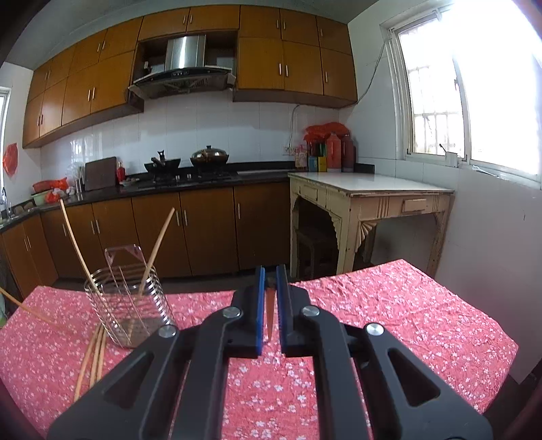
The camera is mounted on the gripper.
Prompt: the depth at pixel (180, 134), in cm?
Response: The depth is 168.6 cm.

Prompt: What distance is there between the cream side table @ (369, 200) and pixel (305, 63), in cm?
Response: Approximately 144.6 cm.

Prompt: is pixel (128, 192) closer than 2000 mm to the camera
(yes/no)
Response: yes

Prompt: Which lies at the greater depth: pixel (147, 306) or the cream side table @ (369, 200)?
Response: The cream side table @ (369, 200) is more distant.

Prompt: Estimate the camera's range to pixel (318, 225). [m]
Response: 1.408 m.

